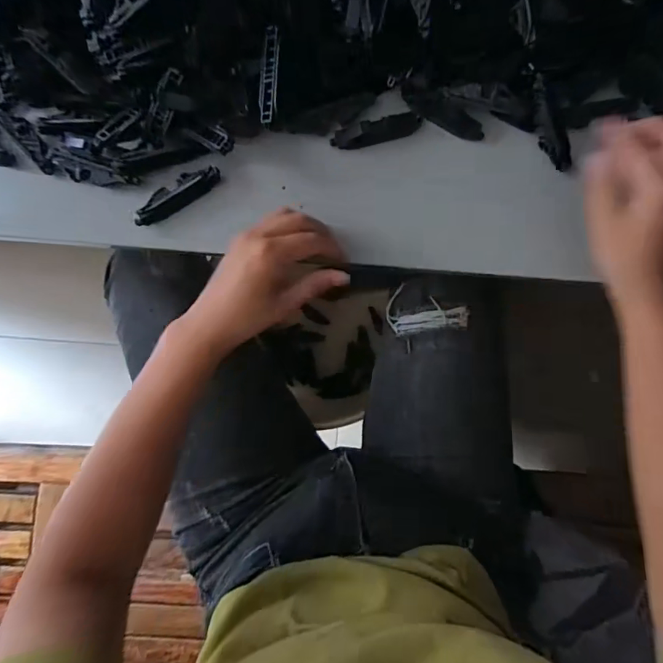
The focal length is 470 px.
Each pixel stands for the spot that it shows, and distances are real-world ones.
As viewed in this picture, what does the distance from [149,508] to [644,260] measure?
39.5 centimetres

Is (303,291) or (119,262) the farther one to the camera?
(119,262)

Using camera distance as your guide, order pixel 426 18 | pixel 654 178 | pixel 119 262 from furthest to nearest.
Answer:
pixel 119 262, pixel 426 18, pixel 654 178

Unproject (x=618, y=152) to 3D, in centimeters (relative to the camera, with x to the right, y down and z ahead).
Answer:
(21.2, -13.2, 31.8)

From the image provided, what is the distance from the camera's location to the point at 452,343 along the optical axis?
47.6 cm

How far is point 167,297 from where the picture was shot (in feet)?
1.690

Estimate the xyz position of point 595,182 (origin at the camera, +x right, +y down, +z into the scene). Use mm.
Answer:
(202, -113, 332)

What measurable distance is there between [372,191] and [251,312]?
17.6cm

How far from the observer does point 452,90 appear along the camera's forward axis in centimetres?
38.1

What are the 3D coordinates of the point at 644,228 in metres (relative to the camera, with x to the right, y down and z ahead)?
(0.224, -0.074, 0.311)

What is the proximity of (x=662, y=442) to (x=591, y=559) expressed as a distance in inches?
9.95

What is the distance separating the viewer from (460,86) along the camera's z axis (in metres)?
0.378

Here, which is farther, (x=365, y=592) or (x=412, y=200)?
(x=412, y=200)

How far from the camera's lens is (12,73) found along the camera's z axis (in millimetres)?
416

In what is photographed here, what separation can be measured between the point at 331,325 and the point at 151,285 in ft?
1.524

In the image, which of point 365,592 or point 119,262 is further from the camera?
point 119,262

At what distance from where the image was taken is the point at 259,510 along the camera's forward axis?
0.488 meters

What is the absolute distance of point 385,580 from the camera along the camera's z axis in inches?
14.56

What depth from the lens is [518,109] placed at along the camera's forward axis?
37.8 centimetres

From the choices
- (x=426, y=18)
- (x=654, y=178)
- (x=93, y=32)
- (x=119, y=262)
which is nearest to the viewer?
(x=654, y=178)

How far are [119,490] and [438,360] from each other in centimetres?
30.1

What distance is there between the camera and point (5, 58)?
1.340ft

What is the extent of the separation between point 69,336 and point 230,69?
112.7 centimetres
